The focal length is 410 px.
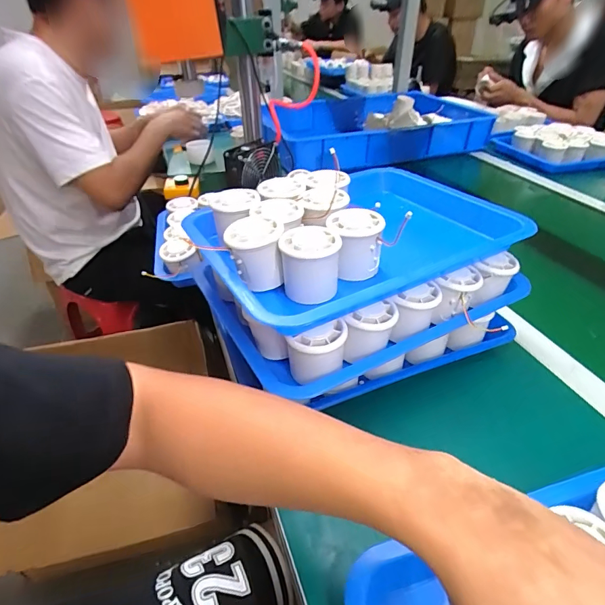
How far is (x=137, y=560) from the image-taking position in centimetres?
75.4

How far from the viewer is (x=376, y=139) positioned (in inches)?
41.70

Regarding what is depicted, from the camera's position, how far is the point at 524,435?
19.31 inches

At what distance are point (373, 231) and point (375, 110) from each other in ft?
3.711

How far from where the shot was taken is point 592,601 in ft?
0.569

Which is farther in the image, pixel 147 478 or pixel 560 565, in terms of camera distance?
pixel 147 478

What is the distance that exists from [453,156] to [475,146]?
6.9 centimetres

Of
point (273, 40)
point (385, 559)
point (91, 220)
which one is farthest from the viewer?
point (91, 220)

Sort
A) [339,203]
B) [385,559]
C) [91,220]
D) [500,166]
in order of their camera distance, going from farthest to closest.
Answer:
[500,166] → [91,220] → [339,203] → [385,559]

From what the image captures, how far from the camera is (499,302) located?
0.450 meters

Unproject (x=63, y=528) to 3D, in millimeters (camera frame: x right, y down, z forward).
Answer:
(-446, 421, 759)

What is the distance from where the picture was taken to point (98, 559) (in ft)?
2.452

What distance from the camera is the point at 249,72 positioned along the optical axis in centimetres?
94.3

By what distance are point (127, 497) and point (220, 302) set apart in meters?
0.532

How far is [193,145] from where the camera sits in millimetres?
974

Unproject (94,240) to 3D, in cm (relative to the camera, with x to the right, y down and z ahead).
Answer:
(-52.0, -15.5, 101.5)

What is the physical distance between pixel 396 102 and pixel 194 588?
1.357 meters

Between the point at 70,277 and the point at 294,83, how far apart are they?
2049mm

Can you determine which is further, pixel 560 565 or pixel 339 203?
pixel 339 203

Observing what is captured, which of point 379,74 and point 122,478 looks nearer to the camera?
point 122,478

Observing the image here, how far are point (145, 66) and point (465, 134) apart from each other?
4.800ft

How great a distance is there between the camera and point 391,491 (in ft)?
0.672

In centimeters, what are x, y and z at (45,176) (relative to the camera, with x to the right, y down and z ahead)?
(-56.9, -27.9, 89.7)
